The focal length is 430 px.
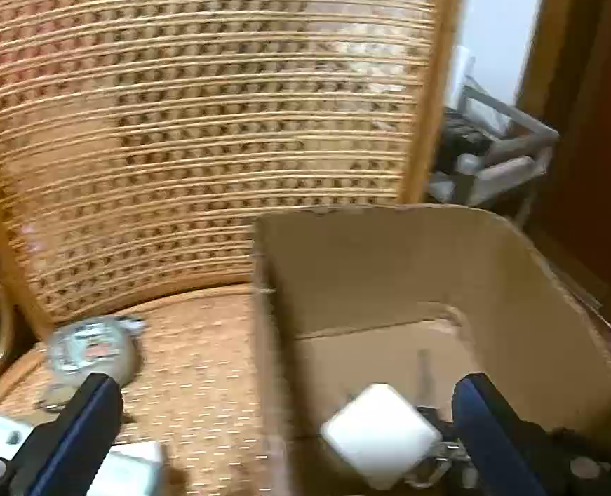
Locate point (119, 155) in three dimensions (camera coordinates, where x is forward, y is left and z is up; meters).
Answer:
(0.265, 0.123, 0.062)

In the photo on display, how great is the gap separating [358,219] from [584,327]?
14.3 centimetres

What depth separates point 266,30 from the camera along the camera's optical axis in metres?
0.256

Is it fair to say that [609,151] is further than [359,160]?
Yes

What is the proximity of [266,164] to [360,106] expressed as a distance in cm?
7.9

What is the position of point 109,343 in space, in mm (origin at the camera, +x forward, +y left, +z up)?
(260, 129, -63)

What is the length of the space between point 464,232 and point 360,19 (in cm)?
16.0

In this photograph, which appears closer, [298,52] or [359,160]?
[298,52]

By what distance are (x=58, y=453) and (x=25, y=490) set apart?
1.3 centimetres

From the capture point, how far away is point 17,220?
0.805ft

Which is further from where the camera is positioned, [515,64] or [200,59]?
[515,64]

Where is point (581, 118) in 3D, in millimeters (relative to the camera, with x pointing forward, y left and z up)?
(839, -655, 307)

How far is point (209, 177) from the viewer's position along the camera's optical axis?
298mm

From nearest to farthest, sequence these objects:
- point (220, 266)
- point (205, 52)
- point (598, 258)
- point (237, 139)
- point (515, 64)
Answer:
point (205, 52), point (237, 139), point (220, 266), point (515, 64), point (598, 258)

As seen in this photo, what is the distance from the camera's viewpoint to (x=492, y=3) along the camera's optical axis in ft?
2.499

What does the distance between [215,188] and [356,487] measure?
0.220m

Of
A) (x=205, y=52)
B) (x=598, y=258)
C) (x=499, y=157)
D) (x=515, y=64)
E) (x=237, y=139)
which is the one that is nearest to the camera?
(x=205, y=52)

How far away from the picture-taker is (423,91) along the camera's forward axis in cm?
29.5

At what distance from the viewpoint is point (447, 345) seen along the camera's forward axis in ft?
0.989

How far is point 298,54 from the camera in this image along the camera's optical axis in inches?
10.60

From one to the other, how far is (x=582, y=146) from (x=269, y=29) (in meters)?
0.926

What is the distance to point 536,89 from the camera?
780mm

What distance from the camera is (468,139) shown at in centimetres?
59.8
